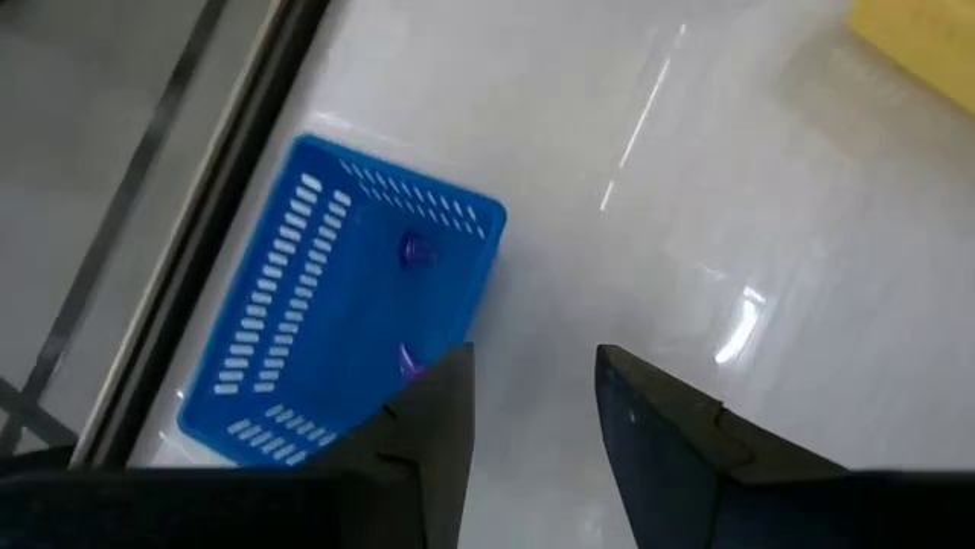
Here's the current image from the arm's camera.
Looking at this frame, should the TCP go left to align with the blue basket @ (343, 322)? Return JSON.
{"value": true}
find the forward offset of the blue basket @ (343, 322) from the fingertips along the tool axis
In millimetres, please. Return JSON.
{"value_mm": 154}
